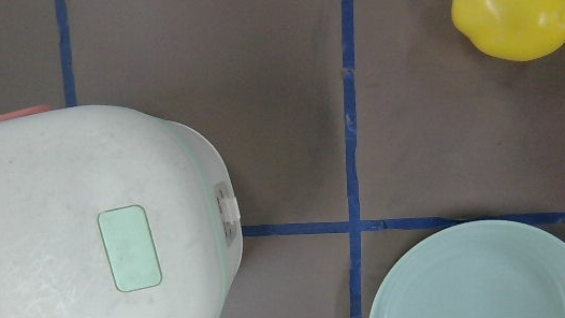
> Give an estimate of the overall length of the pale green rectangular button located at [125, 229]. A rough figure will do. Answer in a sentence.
It comes to about 4 centimeters.
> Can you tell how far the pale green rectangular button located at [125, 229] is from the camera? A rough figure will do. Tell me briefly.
26 centimeters from the camera.
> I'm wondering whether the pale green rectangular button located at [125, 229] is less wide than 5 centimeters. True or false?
True
